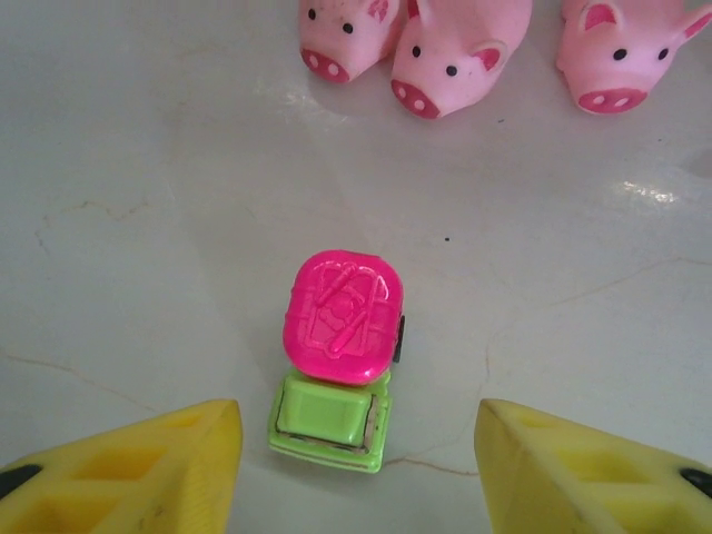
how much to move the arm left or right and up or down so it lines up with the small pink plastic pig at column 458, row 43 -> right by 26 mm, up by 73 mm
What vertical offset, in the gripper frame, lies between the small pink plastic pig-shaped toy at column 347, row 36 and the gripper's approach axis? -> up by 75 mm
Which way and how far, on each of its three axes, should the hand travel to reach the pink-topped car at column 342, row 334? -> left by 4 mm, up by 19 mm, forward by 7 mm
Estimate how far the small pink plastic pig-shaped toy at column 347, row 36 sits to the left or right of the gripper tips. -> left by 4 mm
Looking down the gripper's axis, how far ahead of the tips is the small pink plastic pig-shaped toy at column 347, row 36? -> roughly 71 mm
